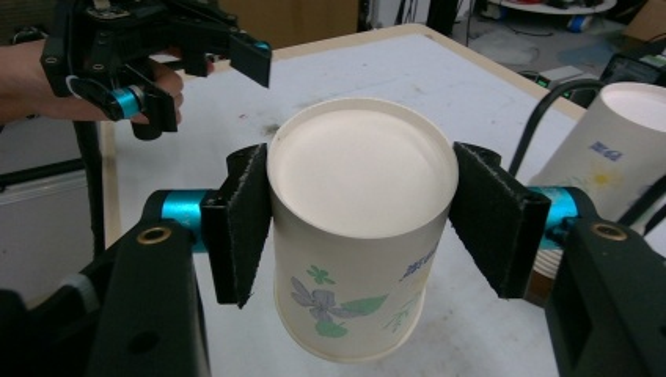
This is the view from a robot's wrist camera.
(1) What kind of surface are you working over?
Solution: A white tabletop with a light wood-coloured edge
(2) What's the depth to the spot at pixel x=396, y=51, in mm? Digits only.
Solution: 556
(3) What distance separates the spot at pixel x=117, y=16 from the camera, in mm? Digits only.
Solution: 212
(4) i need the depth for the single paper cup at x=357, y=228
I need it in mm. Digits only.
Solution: 82
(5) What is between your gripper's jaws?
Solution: An upside-down white paper cup with a printed plant design is between the jaws.
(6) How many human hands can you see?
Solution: One, partly visible
